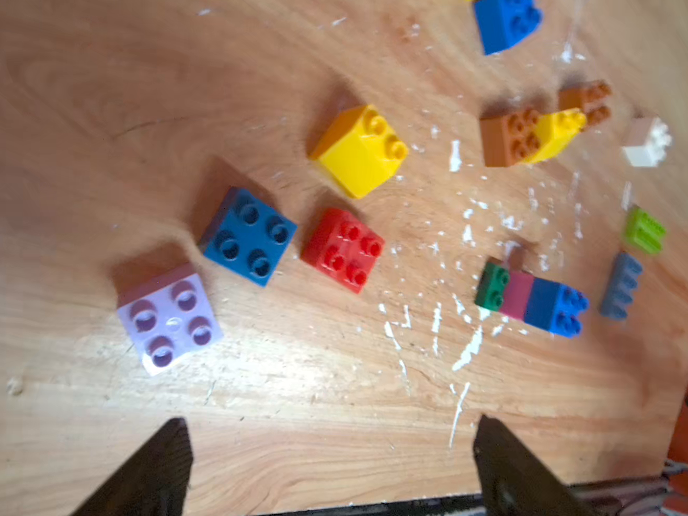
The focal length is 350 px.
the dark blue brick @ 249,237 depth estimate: 15.2 cm
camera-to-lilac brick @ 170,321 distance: 14.0 cm
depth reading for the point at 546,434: 36.7 cm
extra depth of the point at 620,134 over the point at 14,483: 19.9 cm
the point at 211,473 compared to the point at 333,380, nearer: the point at 211,473
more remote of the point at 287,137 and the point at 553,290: the point at 553,290
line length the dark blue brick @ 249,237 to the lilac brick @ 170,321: 4.5 cm
